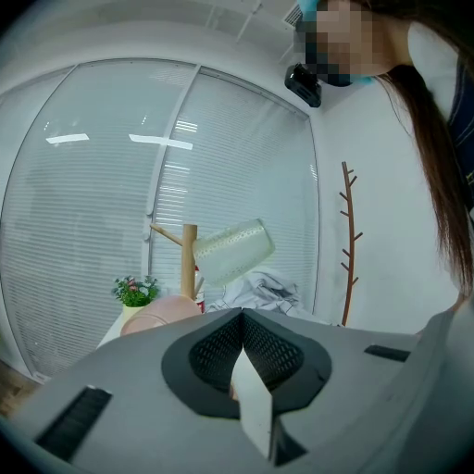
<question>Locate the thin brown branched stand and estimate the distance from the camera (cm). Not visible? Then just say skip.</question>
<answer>(352, 240), 81.3 cm</answer>
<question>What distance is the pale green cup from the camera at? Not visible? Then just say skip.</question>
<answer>The range from the camera to the pale green cup is 17.0 cm.</answer>
